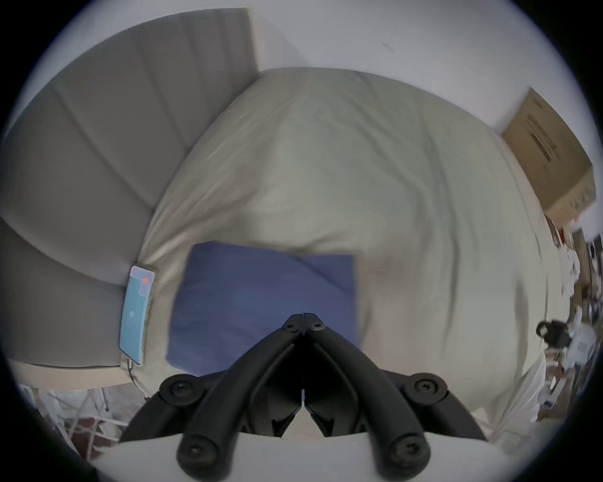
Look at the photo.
What's the range from the camera to pixel (x=355, y=170) (cm)? -> 29.7 centimeters.
Judging from the image, how far is pixel (x=252, y=245) from pixel (x=331, y=266) (cm)? -> 11.2 centimeters.
Tell me if pixel (x=267, y=169) is nearer to the camera than 10 centimeters. -> No.
If I'm looking through this camera, how far away is pixel (x=338, y=155) (cm)? -> 31.1 centimeters.
Give the depth of pixel (x=268, y=238) relative to the camera. Give it in cm. -> 24.9 centimeters.
In this picture, how far from the camera is pixel (x=252, y=245) (cm)? -> 24.5 centimeters.
At what distance from the camera does pixel (x=176, y=270) appear (cm)? -> 23.0 centimeters.
